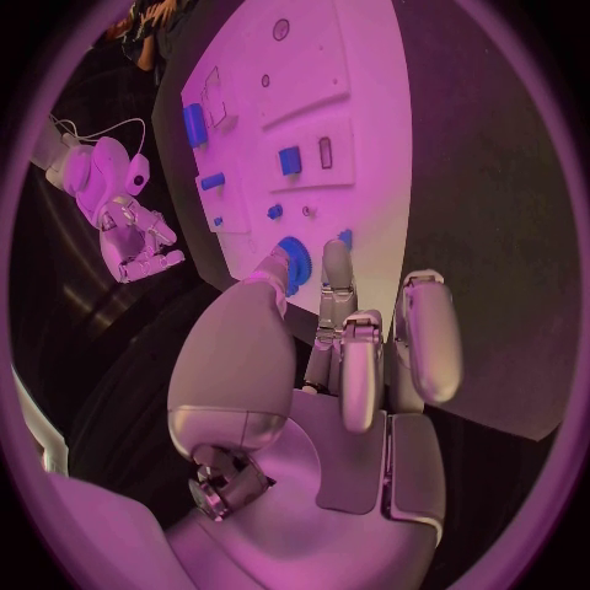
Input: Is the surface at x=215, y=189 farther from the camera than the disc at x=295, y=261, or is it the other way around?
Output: The surface at x=215, y=189.
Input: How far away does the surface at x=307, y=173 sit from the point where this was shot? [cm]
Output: Around 15.4 cm.
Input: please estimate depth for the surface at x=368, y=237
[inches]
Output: Around 6.2 in.
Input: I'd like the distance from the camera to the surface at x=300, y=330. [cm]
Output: Around 32.9 cm.
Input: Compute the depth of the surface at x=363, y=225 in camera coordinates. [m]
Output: Around 0.155 m.
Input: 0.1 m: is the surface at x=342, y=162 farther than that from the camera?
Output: Yep.
